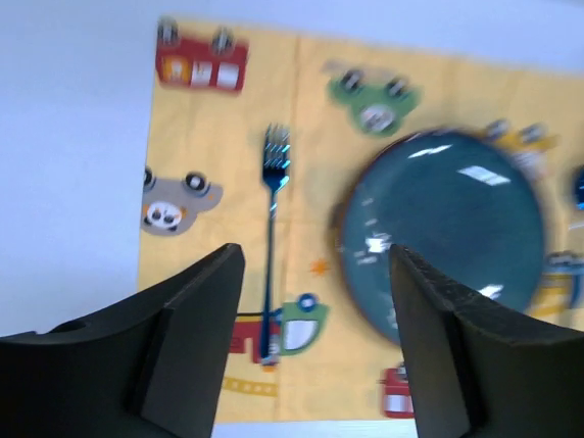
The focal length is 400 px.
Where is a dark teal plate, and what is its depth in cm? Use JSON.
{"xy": [441, 194], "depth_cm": 39.0}
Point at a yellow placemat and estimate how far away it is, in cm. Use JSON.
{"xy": [334, 373], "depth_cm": 38.2}
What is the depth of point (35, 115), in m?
0.34
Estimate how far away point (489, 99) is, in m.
0.41
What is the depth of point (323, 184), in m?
0.38
